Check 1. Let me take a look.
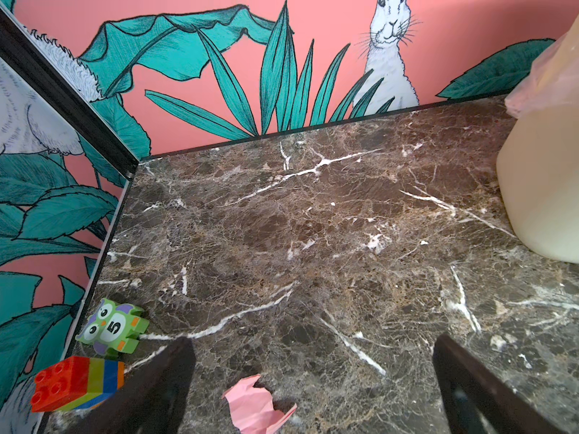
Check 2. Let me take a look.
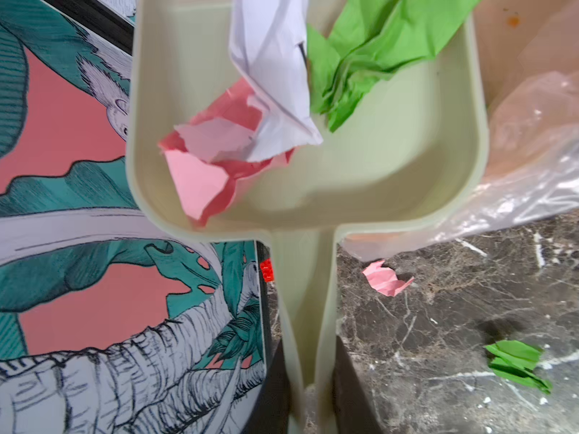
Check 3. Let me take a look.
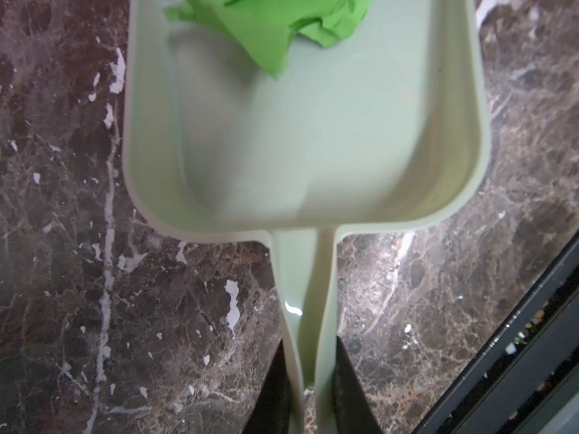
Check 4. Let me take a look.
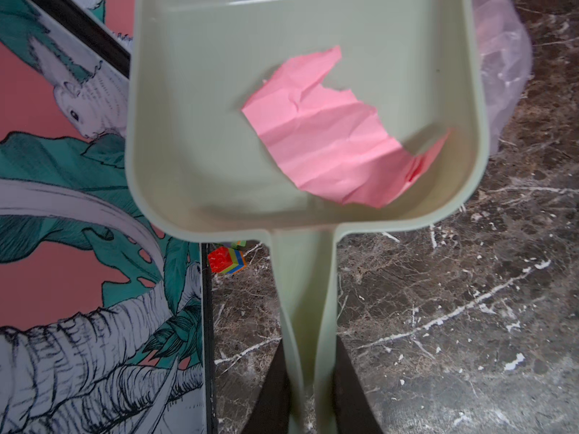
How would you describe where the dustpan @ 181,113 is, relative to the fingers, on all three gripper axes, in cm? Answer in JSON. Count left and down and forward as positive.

{"left_cm": 5.6, "down_cm": -7.5, "forward_cm": 5.4}

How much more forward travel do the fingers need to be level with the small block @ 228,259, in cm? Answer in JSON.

{"value_cm": 28.9}

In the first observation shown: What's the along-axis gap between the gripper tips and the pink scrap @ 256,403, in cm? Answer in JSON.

{"value_cm": 7.8}

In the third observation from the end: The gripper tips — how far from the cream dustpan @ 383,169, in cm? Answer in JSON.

{"value_cm": 7.7}

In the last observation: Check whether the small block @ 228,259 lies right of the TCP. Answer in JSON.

{"value": false}

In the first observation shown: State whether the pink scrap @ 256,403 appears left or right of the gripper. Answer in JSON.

{"value": "left"}

